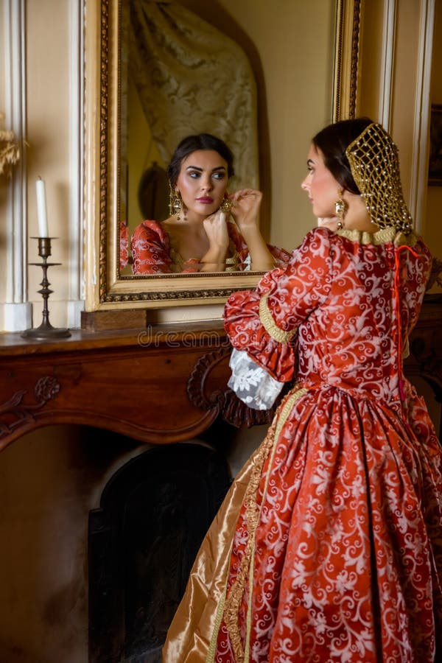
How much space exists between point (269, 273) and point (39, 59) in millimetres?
739

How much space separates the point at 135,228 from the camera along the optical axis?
5.88 feet

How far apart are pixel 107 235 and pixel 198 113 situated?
0.43 metres

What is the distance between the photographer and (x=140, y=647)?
222 centimetres

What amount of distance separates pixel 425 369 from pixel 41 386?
1.32 metres

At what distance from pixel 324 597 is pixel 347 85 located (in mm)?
1517

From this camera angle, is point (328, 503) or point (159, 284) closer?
point (328, 503)

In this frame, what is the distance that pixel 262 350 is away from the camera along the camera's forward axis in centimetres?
161

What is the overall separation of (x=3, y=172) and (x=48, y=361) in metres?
0.46

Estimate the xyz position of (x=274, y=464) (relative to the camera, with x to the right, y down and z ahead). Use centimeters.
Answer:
(12, 30, 159)

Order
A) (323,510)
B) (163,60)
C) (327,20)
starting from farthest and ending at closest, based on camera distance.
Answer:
(327,20) → (163,60) → (323,510)

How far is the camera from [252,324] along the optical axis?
160 cm

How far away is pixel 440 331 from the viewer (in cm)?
232

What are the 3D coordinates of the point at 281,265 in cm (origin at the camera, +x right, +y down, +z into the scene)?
(18, -20, 212)

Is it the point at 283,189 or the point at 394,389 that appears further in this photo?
the point at 283,189

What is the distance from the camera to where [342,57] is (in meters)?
2.16

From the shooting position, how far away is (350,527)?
1.49 metres

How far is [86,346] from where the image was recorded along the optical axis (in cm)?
160

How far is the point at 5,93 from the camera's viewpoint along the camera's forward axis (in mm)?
1604

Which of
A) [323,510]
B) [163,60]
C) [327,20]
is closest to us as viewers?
[323,510]

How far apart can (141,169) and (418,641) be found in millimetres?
1301

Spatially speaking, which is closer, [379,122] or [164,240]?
[164,240]

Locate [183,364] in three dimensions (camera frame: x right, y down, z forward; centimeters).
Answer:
(-10, 9, 182)
